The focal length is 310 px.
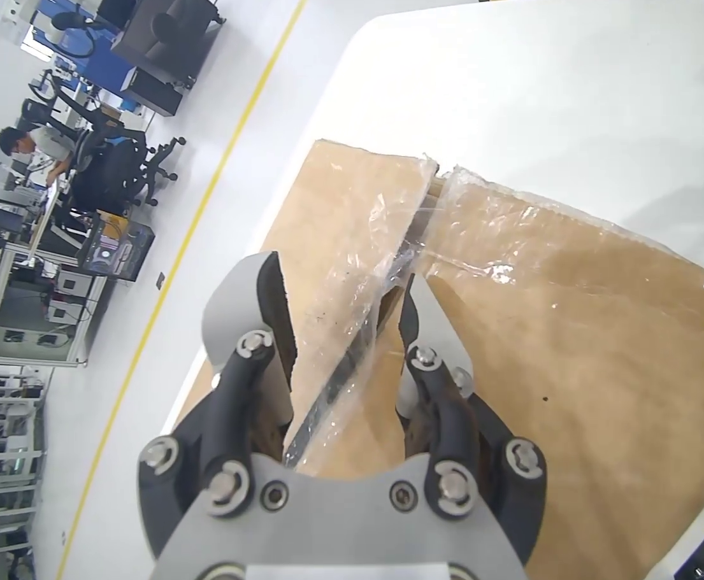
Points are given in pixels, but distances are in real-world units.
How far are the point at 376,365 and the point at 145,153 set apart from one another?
316.0cm

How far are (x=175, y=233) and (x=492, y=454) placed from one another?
101.81 inches

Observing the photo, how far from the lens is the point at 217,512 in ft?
0.19

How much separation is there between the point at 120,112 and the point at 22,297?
2.72m

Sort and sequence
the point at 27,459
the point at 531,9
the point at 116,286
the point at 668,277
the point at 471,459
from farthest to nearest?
1. the point at 27,459
2. the point at 116,286
3. the point at 531,9
4. the point at 668,277
5. the point at 471,459

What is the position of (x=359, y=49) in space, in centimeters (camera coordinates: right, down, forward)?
(1.2, -37.8, 45.7)

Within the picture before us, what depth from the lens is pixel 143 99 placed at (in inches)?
108.20

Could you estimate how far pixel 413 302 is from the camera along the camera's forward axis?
0.10 m

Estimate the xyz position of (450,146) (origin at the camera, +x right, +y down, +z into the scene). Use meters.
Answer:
(0.110, -0.160, 0.333)

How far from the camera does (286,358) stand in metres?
0.10

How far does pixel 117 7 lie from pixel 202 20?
74.0 cm

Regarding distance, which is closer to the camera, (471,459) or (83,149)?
(471,459)

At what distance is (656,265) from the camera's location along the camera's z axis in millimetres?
88

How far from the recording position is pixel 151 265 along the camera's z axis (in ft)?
7.74

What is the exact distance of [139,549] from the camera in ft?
5.43

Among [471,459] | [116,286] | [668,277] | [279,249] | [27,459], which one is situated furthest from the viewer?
[27,459]

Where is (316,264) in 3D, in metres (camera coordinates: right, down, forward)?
(-0.021, -0.015, 0.179)

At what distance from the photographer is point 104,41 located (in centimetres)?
278.8

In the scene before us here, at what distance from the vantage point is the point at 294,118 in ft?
5.29

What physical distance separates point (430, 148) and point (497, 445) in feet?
1.14

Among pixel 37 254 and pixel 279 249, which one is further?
pixel 37 254

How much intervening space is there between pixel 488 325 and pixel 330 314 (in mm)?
70

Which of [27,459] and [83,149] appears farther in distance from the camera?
[27,459]
